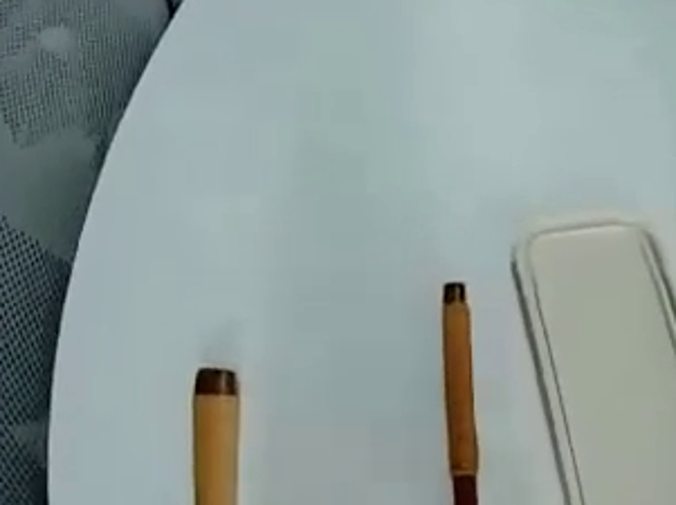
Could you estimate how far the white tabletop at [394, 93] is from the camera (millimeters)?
roughly 211 mm
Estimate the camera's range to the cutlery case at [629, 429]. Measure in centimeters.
roughly 12.1 cm
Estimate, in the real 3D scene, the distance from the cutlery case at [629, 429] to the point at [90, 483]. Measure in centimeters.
roughly 20.1 cm
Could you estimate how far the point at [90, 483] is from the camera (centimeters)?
roughly 15.6 cm
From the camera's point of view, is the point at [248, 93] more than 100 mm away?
yes
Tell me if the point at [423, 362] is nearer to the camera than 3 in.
no
